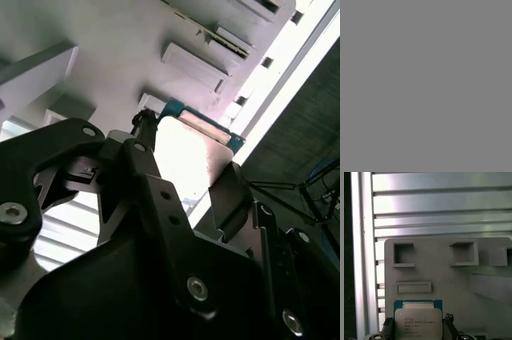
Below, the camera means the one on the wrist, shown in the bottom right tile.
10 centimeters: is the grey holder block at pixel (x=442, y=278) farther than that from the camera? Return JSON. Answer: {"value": true}
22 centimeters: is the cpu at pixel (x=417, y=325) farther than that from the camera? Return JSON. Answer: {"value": false}
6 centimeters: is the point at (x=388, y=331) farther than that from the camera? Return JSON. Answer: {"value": true}
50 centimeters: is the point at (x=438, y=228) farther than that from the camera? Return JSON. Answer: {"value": false}
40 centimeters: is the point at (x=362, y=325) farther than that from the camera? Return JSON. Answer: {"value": false}
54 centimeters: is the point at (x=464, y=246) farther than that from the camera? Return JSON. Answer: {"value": false}
